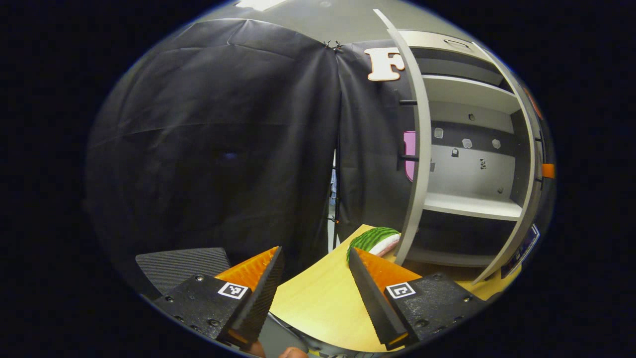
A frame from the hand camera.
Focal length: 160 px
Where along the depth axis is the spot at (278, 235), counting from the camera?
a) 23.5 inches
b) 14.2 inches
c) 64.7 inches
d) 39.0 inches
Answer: a
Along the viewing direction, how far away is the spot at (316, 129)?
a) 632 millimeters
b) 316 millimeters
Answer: a
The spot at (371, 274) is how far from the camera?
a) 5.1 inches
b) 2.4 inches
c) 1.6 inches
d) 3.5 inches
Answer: d
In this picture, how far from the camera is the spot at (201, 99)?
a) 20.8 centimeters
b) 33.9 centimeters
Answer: b
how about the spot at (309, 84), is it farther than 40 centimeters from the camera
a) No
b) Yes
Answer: b
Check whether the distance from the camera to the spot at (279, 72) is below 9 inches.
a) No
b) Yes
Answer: a
